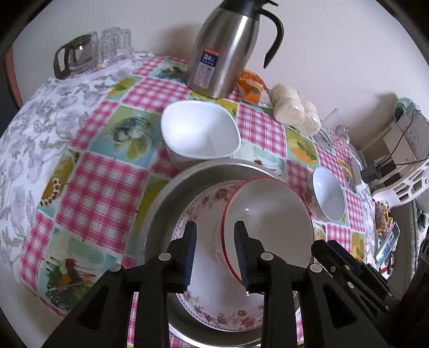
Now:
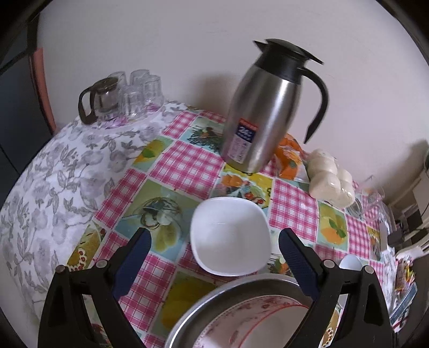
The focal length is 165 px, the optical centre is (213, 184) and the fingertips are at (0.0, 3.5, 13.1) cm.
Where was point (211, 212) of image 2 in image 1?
[180, 116]
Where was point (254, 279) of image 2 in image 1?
[225, 163]
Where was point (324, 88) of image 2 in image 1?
[279, 23]
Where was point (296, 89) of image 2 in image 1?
[254, 24]
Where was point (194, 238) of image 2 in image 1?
[167, 135]
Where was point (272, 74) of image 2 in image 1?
[233, 12]
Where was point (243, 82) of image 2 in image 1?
[207, 21]
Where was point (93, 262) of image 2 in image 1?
[67, 186]
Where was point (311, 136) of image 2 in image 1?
[269, 61]
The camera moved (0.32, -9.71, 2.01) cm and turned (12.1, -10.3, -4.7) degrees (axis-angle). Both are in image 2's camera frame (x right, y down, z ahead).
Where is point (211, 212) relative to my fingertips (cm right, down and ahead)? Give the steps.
Same point in image 1: (180, 116)
Lens distortion: too large to triangulate
Depth: about 24.0 cm
Right of the camera: about -0.3 cm
Down from the camera: about 4.3 cm
From the fingertips = (right, down, depth) - fingertips = (-0.3, 4.3, 24.0) - (0.0, 3.5, 13.1) = (-0.3, 0.8, 10.9) cm
Would the fingertips close on that exact spot? no
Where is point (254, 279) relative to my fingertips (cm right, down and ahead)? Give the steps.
Same point in image 1: (225, 163)
Lens distortion: too large to triangulate
Depth: about 17.0 cm
Right of the camera: about 4.9 cm
Down from the camera: about 11.5 cm
From the fingertips = (right, down, depth) - fingertips = (4.9, 11.5, 17.0) - (0.0, 3.5, 13.1) = (4.9, 8.0, 3.9) cm
Would the fingertips close on that exact spot? no
